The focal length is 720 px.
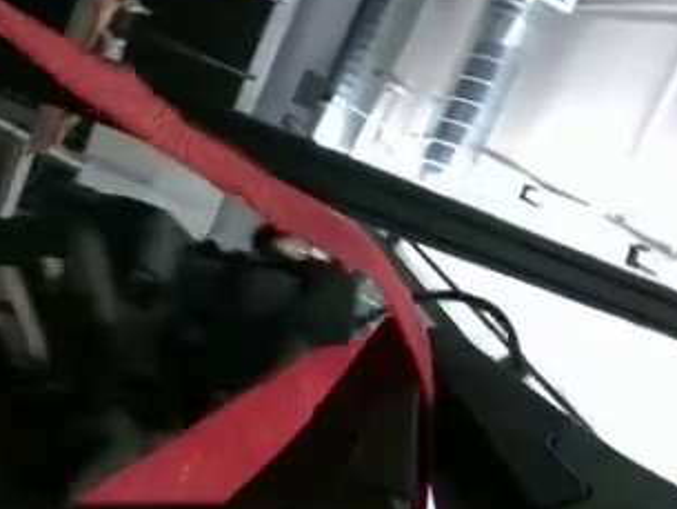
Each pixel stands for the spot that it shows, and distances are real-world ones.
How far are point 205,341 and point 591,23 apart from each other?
12.209ft

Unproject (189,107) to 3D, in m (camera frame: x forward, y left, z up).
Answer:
(0.465, 0.097, 0.095)

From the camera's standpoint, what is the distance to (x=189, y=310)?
0.944 ft

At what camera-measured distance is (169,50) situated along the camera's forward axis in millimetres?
4225

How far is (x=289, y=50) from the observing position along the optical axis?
15.460 ft

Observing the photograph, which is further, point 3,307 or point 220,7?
point 220,7

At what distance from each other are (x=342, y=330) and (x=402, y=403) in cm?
25.9

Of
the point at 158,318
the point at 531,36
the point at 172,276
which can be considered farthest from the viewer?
the point at 531,36

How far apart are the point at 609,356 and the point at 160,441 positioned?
2775 millimetres

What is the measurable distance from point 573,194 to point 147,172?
8.969 feet

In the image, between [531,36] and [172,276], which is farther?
[531,36]

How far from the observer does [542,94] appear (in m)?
3.75

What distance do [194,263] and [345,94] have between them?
455.6 centimetres

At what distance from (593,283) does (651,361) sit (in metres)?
2.24

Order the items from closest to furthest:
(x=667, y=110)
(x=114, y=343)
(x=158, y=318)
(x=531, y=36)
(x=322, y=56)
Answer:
(x=114, y=343) → (x=158, y=318) → (x=667, y=110) → (x=531, y=36) → (x=322, y=56)

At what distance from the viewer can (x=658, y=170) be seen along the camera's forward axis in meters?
2.88

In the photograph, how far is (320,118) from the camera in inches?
190.37

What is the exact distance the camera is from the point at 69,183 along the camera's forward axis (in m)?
4.65

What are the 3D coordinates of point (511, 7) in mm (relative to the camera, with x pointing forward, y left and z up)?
(3728, -919, 1307)

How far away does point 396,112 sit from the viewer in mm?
4482

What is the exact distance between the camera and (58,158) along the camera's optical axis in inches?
179.97

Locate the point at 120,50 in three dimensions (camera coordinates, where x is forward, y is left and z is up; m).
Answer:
(2.491, 0.761, 0.715)
